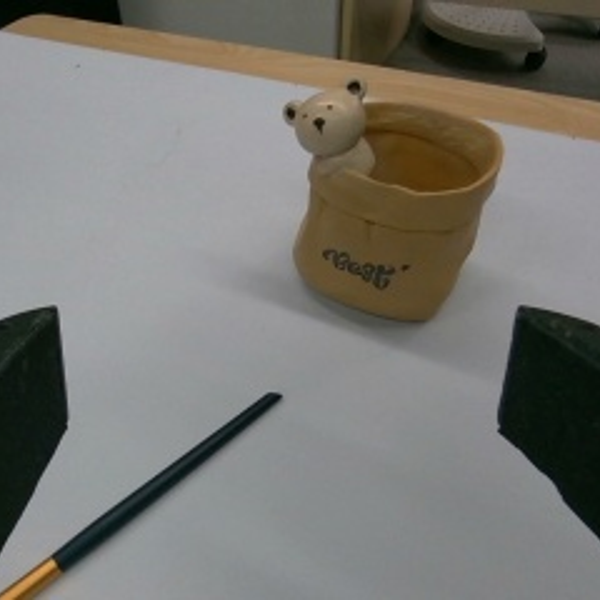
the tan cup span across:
7 cm
